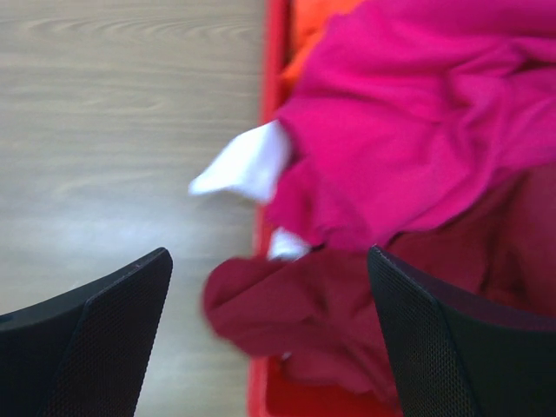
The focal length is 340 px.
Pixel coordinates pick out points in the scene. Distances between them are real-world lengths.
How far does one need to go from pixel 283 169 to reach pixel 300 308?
0.329 feet

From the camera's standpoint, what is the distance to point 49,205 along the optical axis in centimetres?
33.5

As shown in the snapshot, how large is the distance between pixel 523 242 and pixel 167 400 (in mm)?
318

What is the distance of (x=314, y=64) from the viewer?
8.98 inches

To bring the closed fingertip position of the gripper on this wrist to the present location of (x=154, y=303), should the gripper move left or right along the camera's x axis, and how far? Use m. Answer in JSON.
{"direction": "left", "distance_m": 0.041}

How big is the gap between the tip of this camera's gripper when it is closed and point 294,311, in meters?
0.095

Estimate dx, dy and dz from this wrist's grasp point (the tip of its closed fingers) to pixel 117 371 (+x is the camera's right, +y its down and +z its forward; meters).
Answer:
(-0.042, 0.028, -0.049)

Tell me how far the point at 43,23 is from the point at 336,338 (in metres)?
0.424

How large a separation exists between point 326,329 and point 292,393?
69 mm

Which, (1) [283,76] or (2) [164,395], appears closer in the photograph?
(1) [283,76]

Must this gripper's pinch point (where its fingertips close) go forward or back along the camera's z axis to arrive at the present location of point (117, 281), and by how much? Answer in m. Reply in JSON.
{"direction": "back", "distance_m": 0.046}

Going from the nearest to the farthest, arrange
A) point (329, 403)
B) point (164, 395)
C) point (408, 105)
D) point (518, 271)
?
point (518, 271), point (408, 105), point (329, 403), point (164, 395)

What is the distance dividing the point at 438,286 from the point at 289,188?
16.5cm

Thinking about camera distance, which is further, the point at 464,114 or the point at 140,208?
the point at 140,208

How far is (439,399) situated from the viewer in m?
0.082

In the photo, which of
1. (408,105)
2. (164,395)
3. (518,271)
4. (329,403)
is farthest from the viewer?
(164,395)

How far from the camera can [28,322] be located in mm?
72

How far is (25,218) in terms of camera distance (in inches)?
13.13

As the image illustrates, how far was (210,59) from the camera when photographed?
350 millimetres

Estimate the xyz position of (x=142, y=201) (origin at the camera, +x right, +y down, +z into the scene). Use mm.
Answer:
(-136, -8, 335)

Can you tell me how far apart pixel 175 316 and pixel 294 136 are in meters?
0.204

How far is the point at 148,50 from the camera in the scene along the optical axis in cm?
35.1

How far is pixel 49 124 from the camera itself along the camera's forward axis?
343 mm

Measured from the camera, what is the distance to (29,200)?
1.100 ft

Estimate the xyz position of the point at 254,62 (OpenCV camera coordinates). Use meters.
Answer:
(-0.027, -0.153, 0.350)

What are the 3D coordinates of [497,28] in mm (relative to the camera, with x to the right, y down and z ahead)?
(139, -117, 217)

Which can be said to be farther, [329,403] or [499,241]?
[329,403]
